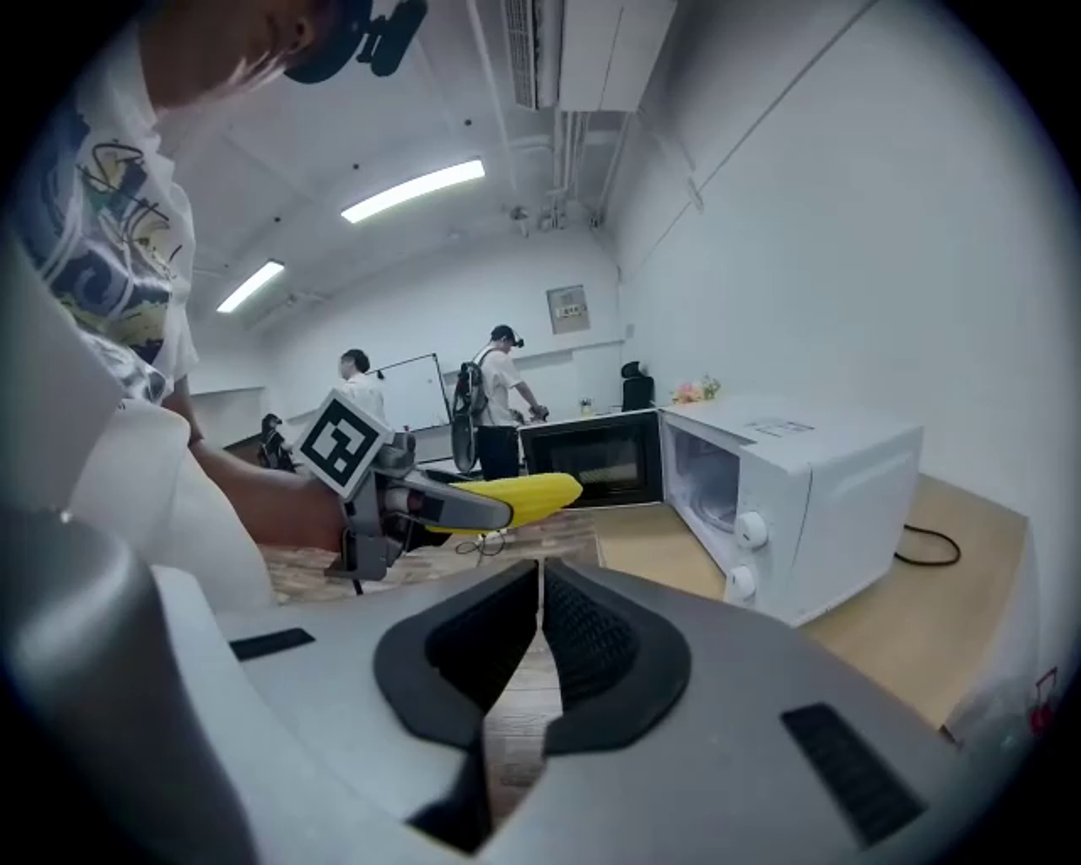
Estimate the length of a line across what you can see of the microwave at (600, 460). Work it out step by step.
Physical span ~ 33.8 cm
Edge pixels: (529, 469), (662, 454)
Apparent span = sqrt((662 - 529)**2 + (469 - 454)**2) = 134 px
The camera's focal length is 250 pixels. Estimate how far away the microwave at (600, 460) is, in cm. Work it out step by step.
Distance = focal length * physical span / apparent span = 250 * 33.8 / 134 = 63.1 cm
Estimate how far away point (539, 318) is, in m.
2.997
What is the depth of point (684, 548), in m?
0.439
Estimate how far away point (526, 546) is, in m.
1.747
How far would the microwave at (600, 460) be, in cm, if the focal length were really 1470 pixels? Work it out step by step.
Distance = focal length * physical span / apparent span = 1470 * 33.8 / 134 = 370.8 cm
